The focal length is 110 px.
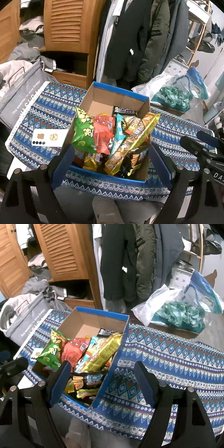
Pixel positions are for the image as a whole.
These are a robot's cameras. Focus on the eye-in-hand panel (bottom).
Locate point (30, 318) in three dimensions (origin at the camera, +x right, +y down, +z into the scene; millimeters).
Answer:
(-479, -105, 490)

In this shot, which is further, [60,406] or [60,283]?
[60,283]

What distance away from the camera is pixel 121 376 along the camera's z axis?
333 millimetres

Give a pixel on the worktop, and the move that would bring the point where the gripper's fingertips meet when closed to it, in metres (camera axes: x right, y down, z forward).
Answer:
(175, 354), offset (0.269, 0.039, 0.240)

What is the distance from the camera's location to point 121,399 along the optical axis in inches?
11.14

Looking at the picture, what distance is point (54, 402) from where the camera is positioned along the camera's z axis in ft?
0.206

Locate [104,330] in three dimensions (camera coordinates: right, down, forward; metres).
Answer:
(-0.033, -0.024, 0.439)

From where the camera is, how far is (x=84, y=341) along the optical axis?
0.372m

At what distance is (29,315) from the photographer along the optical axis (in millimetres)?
478

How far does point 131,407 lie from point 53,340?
324 millimetres

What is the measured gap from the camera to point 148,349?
0.382m

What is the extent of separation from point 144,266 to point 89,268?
40.6cm

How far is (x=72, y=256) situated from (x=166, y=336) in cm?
74.9

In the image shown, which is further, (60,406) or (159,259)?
(159,259)

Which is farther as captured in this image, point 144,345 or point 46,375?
point 144,345

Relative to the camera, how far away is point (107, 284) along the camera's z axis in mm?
574

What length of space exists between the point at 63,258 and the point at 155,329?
775 millimetres

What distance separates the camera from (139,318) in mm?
568
